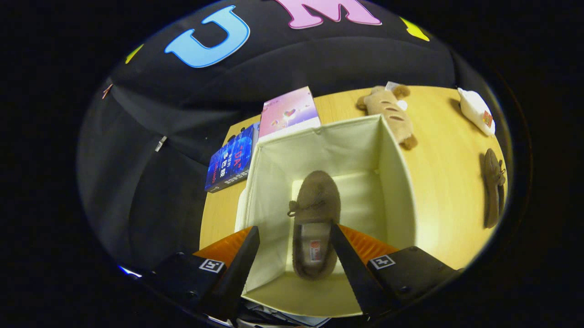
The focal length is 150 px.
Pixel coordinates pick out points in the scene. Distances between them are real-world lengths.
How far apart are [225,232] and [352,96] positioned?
665mm

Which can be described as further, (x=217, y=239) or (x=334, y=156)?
(x=217, y=239)

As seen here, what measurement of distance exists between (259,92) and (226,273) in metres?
0.653

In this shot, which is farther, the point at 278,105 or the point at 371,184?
the point at 278,105

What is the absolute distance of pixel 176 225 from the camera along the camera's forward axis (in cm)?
56.2

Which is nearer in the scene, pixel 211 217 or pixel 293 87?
pixel 211 217

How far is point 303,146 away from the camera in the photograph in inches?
9.28

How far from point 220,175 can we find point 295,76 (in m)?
0.482

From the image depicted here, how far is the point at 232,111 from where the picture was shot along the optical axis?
62.3 cm

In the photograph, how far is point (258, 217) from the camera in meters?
0.203

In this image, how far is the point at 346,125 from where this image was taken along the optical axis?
190 millimetres

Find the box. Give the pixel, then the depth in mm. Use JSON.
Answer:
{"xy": [397, 182], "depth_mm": 157}

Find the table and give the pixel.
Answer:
[447,151]

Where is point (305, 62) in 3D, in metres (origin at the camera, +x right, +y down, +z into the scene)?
(0.037, -0.443, 0.399)

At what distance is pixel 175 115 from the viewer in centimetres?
56.0

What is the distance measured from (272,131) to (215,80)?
0.425m

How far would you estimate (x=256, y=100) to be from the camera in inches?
22.47

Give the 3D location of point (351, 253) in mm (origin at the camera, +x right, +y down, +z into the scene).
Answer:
(40, 69, 87)

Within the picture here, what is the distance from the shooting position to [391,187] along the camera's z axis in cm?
19.1
